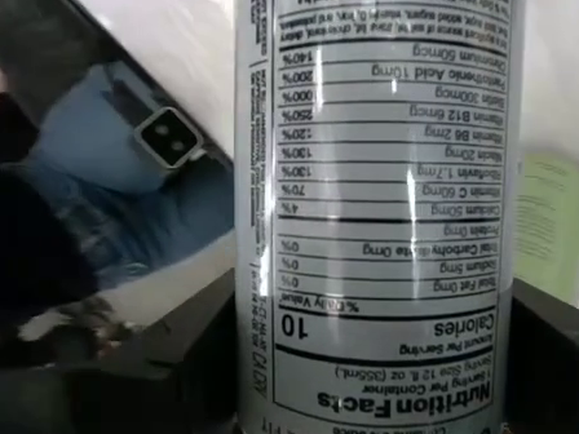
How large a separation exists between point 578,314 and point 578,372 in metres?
0.014

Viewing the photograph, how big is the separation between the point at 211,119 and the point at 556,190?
0.909 ft

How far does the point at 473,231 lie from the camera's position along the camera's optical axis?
0.219 ft

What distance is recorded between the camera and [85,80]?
0.378 meters

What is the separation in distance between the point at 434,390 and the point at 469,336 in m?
0.011

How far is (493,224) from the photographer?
6.9 cm

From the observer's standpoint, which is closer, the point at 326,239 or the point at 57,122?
the point at 326,239

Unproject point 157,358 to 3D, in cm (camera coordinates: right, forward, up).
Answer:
(-1.9, 6.3, -2.1)

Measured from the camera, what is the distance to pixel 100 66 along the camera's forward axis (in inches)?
14.74

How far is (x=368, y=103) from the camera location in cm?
6.3

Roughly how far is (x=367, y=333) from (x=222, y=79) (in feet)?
0.994

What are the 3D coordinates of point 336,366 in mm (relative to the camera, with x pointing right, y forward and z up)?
(8, 67, -24)

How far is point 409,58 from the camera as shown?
6.2 centimetres

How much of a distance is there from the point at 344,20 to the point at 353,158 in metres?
0.021

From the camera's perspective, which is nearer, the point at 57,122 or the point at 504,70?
the point at 504,70

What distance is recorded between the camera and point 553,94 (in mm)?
209

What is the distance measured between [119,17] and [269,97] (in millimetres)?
335

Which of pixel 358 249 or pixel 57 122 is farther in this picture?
pixel 57 122

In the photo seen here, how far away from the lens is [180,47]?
1.097 feet

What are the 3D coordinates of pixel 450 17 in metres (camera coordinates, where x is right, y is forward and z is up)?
(0.025, 0.062, 0.030)

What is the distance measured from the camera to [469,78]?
0.210ft
